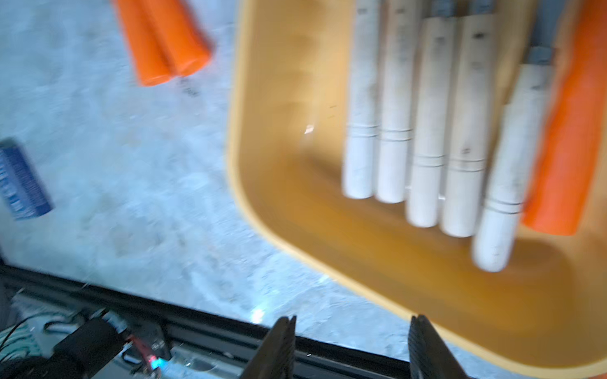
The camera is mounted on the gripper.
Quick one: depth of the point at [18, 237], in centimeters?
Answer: 53.2 centimeters
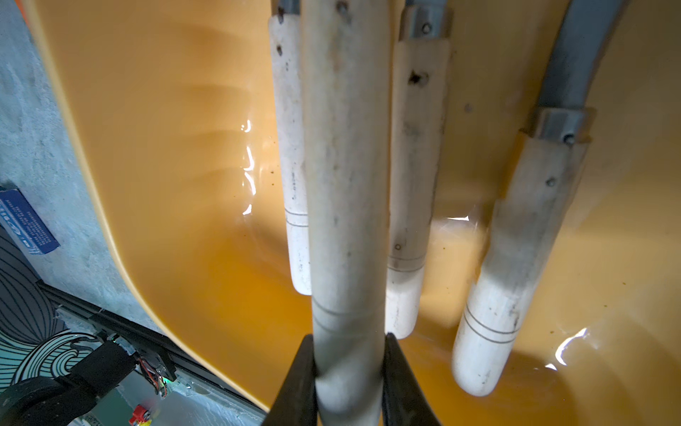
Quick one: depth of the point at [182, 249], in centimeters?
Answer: 13.4 centimeters
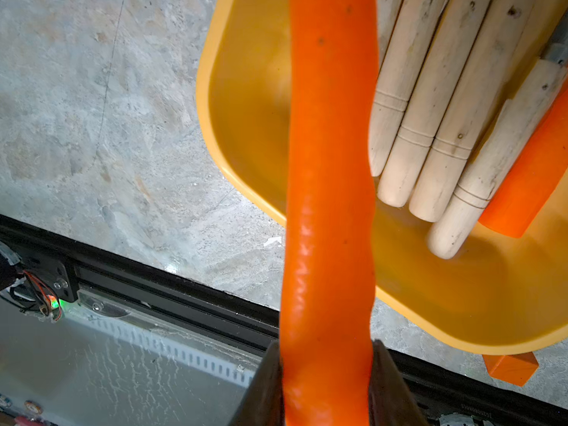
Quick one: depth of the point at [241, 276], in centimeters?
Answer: 29.8 centimeters
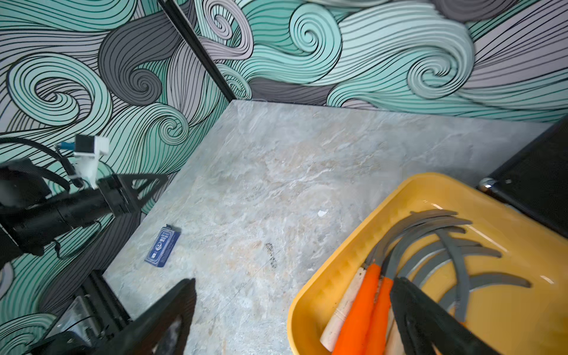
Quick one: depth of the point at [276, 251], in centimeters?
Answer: 45.3 centimeters
